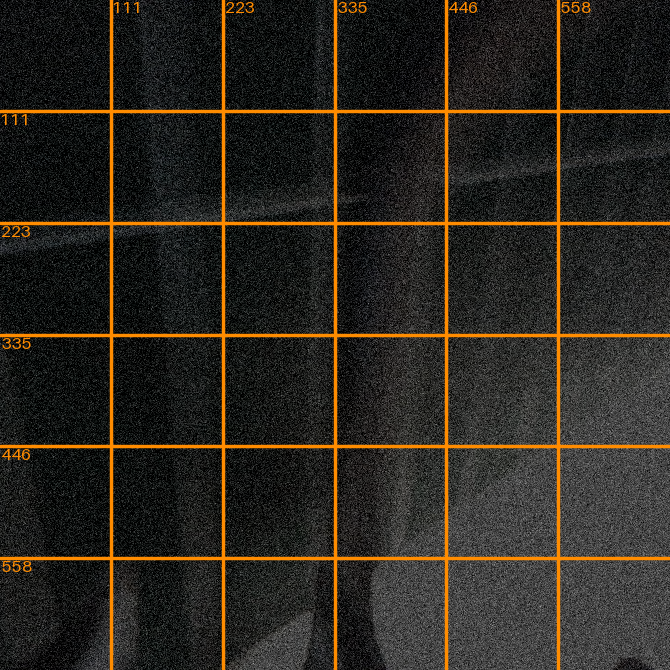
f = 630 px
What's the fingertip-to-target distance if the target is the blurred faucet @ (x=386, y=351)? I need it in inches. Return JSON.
{"estimate_in": 4.7}

